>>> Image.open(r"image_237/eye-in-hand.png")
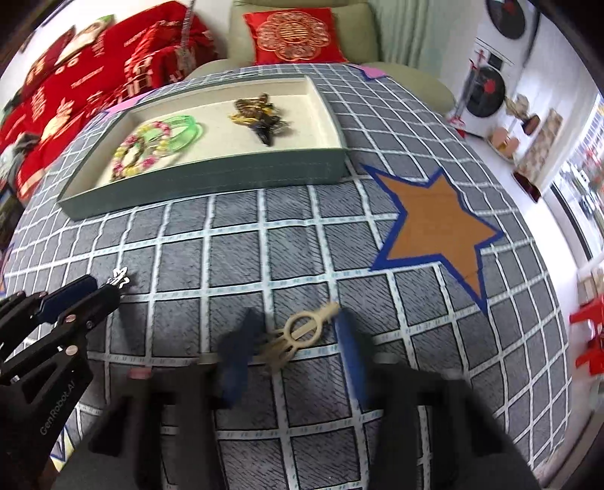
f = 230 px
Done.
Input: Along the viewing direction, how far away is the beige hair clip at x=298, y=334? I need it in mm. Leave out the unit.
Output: 121
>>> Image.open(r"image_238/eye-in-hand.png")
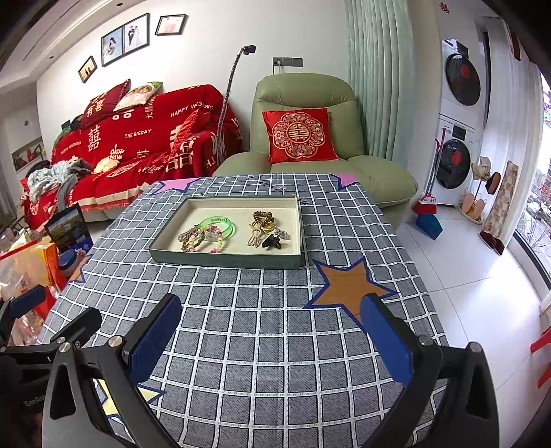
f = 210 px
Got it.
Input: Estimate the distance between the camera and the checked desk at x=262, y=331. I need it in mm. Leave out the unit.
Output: 273
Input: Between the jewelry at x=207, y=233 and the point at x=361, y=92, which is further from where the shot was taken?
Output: point at x=361, y=92
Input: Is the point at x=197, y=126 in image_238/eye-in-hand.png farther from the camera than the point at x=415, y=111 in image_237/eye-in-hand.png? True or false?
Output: true
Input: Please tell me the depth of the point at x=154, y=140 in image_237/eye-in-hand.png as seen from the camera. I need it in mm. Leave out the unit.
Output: 188
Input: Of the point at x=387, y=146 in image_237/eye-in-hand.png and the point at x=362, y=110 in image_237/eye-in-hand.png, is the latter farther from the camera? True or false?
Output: true
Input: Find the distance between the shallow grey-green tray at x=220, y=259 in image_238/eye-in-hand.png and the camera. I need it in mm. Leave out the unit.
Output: 360
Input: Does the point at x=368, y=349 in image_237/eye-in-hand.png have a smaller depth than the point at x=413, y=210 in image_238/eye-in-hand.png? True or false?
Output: true
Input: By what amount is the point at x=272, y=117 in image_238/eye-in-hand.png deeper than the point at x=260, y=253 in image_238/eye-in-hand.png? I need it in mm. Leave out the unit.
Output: 779
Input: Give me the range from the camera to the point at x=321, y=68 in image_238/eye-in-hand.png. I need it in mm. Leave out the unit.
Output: 1406
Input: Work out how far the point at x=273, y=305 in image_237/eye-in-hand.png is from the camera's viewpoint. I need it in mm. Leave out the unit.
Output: 132
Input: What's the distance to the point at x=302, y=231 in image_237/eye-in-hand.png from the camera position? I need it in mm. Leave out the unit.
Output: 157
